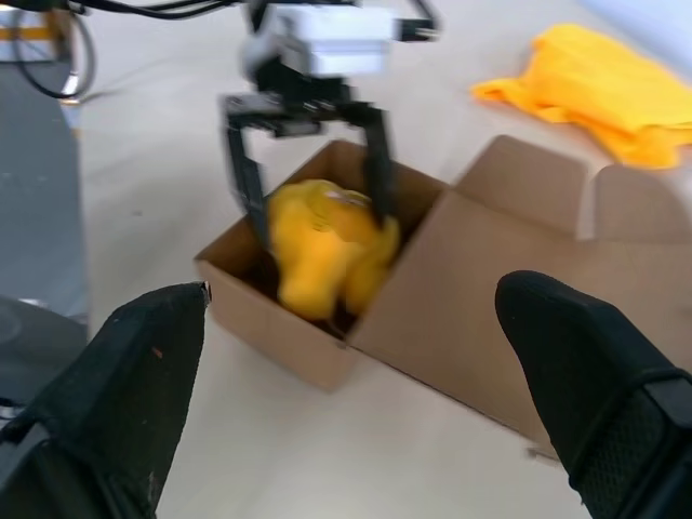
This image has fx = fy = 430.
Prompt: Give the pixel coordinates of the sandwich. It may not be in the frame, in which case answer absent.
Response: absent

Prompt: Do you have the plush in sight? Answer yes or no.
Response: Yes.

